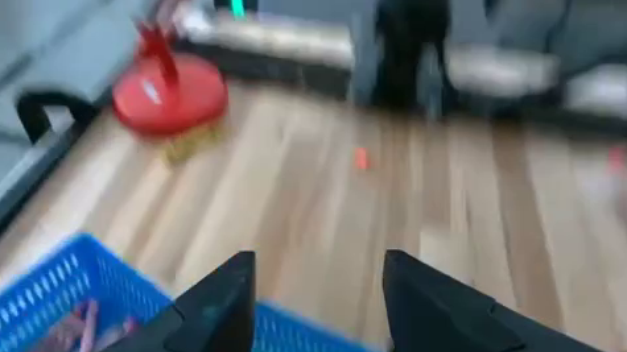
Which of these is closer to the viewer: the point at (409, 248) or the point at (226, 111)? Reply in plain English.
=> The point at (409, 248) is in front.
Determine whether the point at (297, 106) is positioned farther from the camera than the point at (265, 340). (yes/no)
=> yes
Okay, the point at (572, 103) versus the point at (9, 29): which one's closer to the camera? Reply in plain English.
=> Going with the point at (572, 103).
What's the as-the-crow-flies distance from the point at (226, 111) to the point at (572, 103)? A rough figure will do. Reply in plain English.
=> Straight line: 471 mm.
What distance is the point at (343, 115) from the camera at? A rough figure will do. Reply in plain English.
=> Its depth is about 583 mm.
